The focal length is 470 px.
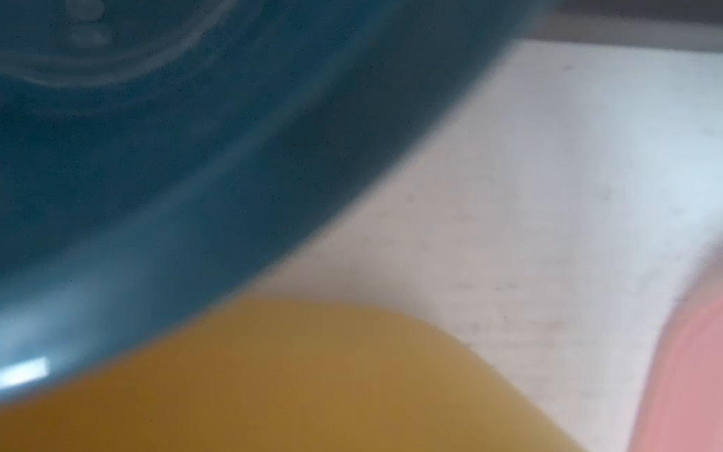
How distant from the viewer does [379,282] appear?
9.8cm

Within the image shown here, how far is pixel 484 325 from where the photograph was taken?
0.107 meters

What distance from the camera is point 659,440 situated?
0.121 metres

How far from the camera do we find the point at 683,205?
11.2cm

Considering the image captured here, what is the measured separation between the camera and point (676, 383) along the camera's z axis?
0.118 meters

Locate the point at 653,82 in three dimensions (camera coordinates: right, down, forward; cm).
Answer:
(5.3, -2.6, 10.3)

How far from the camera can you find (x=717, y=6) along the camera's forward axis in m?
0.073

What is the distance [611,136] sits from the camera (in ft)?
0.339

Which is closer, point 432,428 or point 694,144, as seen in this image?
point 432,428

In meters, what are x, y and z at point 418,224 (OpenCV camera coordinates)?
(0.010, 0.000, 0.097)

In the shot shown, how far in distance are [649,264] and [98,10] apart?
0.382 ft

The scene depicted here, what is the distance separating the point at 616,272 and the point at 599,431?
0.117 feet

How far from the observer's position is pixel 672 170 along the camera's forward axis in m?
0.109

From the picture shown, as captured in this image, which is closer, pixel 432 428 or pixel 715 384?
pixel 432 428

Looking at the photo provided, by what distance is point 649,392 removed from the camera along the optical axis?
0.401 ft

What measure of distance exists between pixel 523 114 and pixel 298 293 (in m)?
0.053

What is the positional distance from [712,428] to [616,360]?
0.018m

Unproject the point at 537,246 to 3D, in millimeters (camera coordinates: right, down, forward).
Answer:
(33, 3, 106)

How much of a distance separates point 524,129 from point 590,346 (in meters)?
0.048

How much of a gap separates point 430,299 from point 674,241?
0.051 meters
